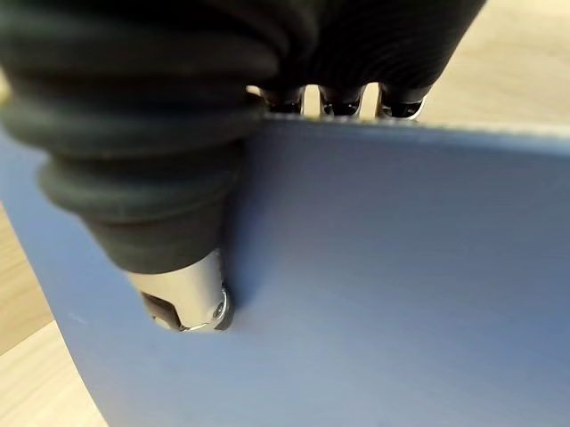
Depth estimate for the point at (x=158, y=400), please.
A) 156 mm
B) 327 mm
Answer:
A)
Depth estimate for the point at (x=111, y=239), please.
A) 66 mm
B) 105 mm
Answer:
A)
Depth estimate for the point at (x=296, y=396), please.
A) 223 mm
B) 109 mm
Answer:
B)
Depth estimate for the point at (x=250, y=392), please.
A) 248 mm
B) 356 mm
C) 173 mm
D) 121 mm
Answer:
D)
Depth estimate for the point at (x=463, y=197), please.
A) 38 mm
B) 61 mm
Answer:
B)
Depth estimate for the point at (x=407, y=261), please.
A) 70 mm
B) 149 mm
C) 103 mm
Answer:
A)
